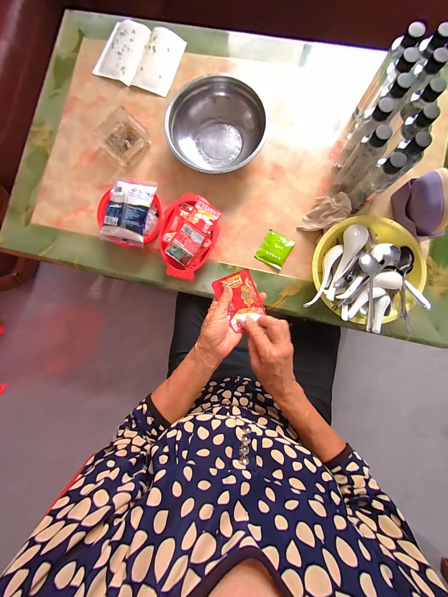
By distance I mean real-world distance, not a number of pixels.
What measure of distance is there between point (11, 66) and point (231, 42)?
0.86 metres

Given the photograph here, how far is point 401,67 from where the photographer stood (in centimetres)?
41.5

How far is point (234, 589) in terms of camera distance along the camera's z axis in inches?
5.75

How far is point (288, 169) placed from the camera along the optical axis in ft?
1.91

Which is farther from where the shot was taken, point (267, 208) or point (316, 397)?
point (267, 208)

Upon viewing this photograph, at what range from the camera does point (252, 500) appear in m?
0.21

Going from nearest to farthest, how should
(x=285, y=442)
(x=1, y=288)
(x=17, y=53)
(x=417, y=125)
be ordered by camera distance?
(x=285, y=442), (x=417, y=125), (x=17, y=53), (x=1, y=288)

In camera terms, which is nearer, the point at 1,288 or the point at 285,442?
the point at 285,442

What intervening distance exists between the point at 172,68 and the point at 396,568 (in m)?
1.07

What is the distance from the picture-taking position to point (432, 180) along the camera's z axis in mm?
439

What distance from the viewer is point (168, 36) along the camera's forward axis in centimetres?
61.2

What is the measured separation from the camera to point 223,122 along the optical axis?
0.57 m

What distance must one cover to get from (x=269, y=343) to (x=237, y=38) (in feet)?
2.95

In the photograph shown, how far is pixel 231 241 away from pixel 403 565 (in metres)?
0.58

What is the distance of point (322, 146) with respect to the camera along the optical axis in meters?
0.58

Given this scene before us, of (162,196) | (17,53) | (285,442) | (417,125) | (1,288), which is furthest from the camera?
(1,288)

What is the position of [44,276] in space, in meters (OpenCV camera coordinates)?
(-0.991, -0.121, 1.145)

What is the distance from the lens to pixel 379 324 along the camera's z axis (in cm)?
46.9

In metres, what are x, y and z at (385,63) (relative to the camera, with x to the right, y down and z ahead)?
(0.350, -0.509, 0.449)

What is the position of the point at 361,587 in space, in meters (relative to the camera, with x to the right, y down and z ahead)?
(0.107, 0.225, 0.161)

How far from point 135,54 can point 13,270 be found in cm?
104.2

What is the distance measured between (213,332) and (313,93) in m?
0.75

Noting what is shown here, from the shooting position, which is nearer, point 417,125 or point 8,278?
point 417,125
